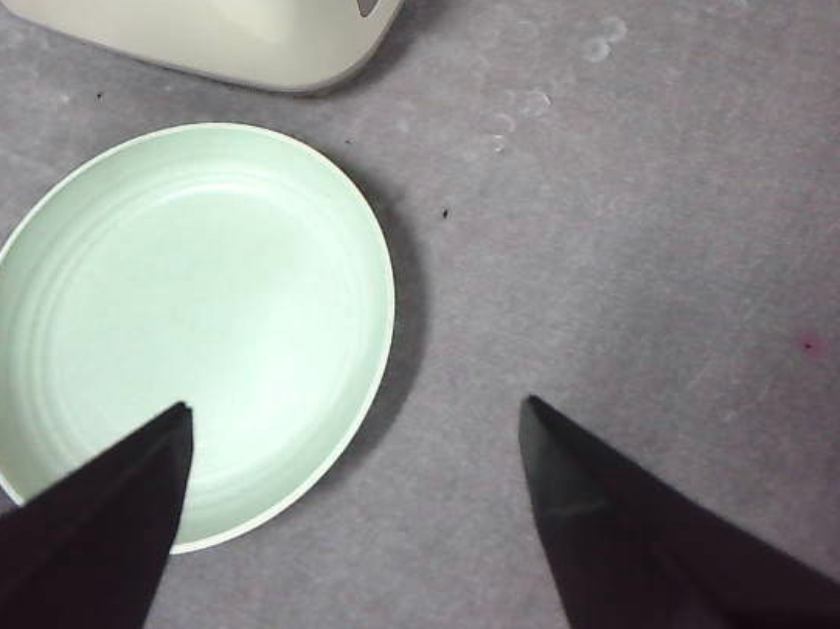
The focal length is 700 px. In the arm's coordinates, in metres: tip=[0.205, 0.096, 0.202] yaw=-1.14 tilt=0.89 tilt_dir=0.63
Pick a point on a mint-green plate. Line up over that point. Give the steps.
Mint-green plate: at (180, 317)
Where the gripper would land: (458, 540)
Error right in the image ≈ -0.127 m
Error up in the image ≈ 0.100 m
Image right, in the arm's axes = (cos(yaw), sin(yaw)) = (cos(-1.14), sin(-1.14)) = (0.418, -0.909)
Image up, in the arm's axes = (-sin(yaw), cos(yaw)) = (0.909, 0.418)
Move = error right × image right + error up × image up = -0.127 × (0.418, -0.909) + 0.100 × (0.909, 0.418) = (0.038, 0.157) m
Target = tip + move = (0.205, 0.096) + (0.038, 0.157) = (0.243, 0.253) m
Length of the move = √(0.038² + 0.157²) = 0.162 m
Already lined up (within 0.02 m)? 0.162 ≥ 0.02, so no
